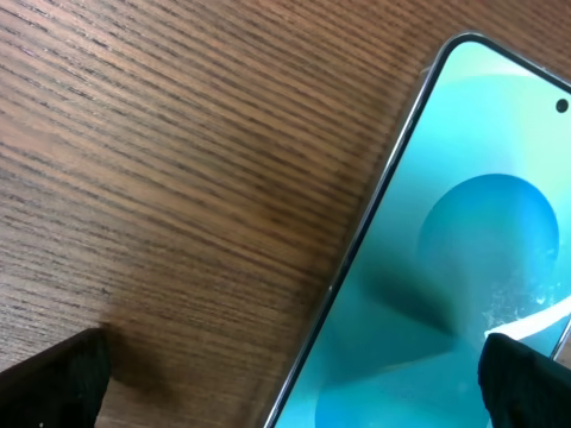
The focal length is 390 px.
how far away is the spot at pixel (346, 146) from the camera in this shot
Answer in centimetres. 9.8 cm
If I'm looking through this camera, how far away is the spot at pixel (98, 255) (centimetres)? 9.6 cm
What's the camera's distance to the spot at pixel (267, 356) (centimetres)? 10.6 cm
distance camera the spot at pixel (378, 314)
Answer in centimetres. 10.3 cm
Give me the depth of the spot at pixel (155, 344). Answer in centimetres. 10.2 cm
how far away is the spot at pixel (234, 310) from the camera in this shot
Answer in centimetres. 10.3 cm
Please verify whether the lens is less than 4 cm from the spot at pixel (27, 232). no
